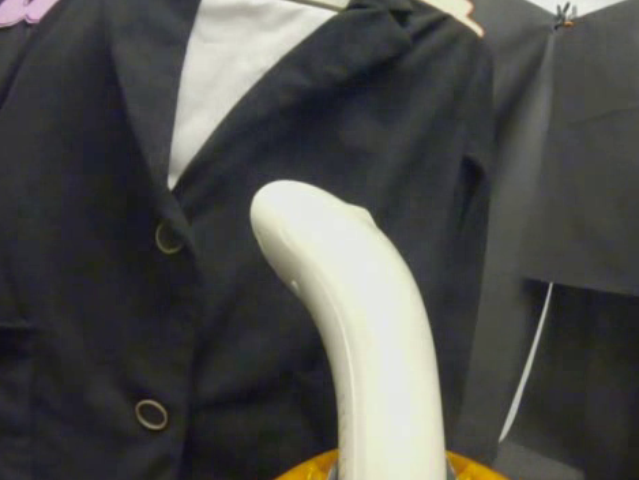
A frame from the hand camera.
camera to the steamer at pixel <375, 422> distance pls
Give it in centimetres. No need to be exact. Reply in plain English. The distance from the camera to the steamer at pixel <375, 422> is 10 cm.
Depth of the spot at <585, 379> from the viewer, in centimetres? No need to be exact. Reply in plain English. The estimated depth of the spot at <585, 379> from the camera is 66 cm.
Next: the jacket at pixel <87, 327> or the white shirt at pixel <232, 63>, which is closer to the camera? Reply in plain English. Checking the jacket at pixel <87, 327> against the white shirt at pixel <232, 63>, the one with less depth is the jacket.
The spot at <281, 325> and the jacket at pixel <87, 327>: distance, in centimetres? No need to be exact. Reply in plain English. The Euclidean distance from the spot at <281, 325> to the jacket at pixel <87, 327> measures 13 cm.
